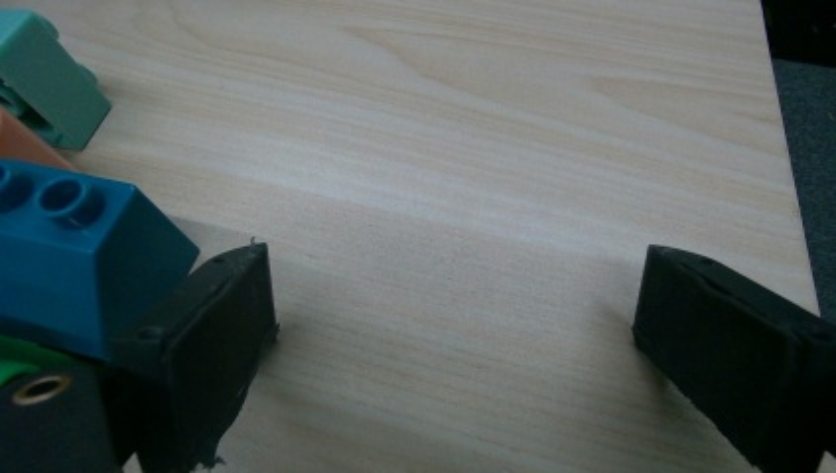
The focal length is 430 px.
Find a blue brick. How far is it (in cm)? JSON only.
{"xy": [97, 255], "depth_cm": 7.9}
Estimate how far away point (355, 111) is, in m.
0.134
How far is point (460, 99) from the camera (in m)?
0.136
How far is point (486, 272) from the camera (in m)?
0.108
